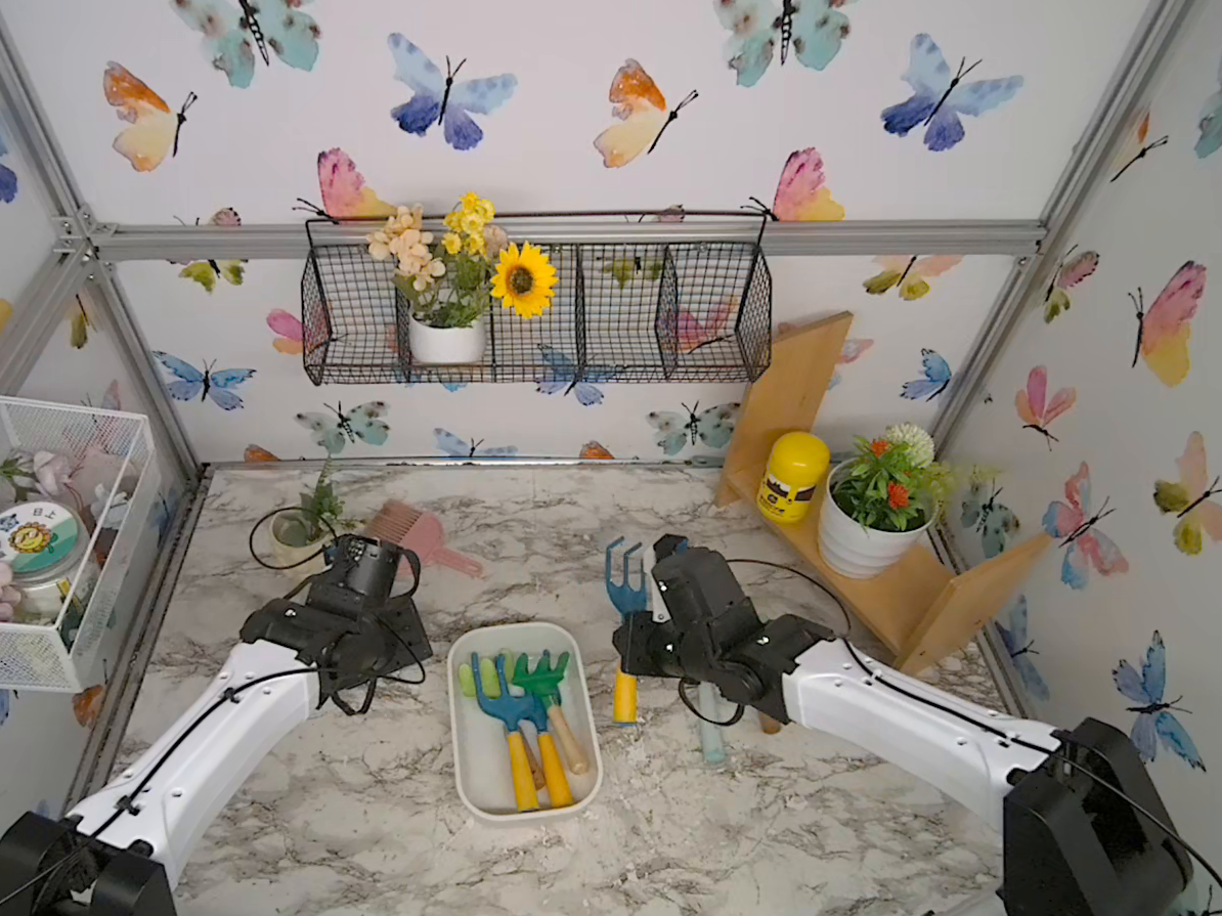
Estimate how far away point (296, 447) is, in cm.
124.8
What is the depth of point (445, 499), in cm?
119.3
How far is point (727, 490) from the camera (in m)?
1.146
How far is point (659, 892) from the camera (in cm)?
83.3
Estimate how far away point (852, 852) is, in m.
0.858
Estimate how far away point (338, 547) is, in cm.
65.7
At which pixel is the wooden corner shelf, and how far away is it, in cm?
(909, 607), 96.6 cm
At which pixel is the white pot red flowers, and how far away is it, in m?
(879, 498), 0.885 m
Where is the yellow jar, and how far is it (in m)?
(798, 460), 0.995 m
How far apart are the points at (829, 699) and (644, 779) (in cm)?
38.9
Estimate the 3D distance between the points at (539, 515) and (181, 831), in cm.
78.9
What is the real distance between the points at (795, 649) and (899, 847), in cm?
41.2
